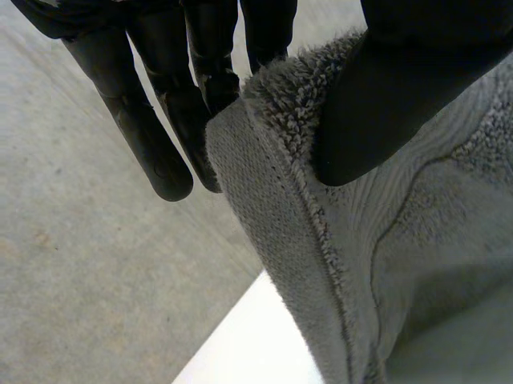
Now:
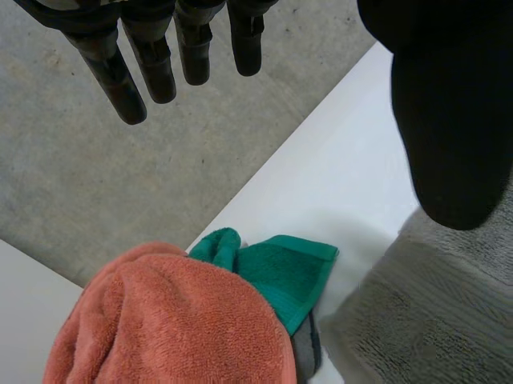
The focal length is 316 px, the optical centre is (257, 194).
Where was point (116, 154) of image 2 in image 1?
[86, 319]
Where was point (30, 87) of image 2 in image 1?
[13, 263]
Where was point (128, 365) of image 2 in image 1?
out of view
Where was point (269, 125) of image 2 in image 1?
[228, 282]
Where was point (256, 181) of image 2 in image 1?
[218, 336]
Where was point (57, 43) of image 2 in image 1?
[48, 225]
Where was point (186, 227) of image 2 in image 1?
out of view
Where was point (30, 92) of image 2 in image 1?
[12, 267]
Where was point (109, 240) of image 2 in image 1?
out of view
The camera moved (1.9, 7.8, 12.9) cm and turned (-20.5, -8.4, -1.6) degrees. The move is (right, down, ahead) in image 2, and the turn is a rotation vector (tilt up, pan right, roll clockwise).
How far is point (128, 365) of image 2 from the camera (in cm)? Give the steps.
Same point in image 1: out of view, so can't triangulate
Depth: about 20.5 cm
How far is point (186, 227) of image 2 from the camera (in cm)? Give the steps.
Same point in image 1: out of view, so can't triangulate
Depth: about 67.1 cm
